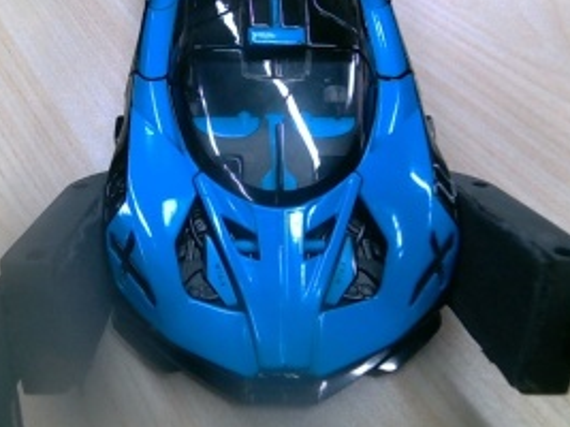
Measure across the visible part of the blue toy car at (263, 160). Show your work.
Actual span ≈ 6.4 cm
Endpoints: (114, 160), (440, 160)
Apparent span = 440 - 114 = 326 px
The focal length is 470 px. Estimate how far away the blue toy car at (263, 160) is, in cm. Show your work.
Distance = focal length * actual span / apparent span = 470 * 6.4 / 326 = 9.2 cm
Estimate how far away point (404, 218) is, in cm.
8.5
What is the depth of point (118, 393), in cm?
9.2
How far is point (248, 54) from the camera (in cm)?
9.6
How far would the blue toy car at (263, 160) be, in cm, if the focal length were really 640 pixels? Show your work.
Distance = focal length * actual span / apparent span = 640 * 6.4 / 326 = 12.6 cm
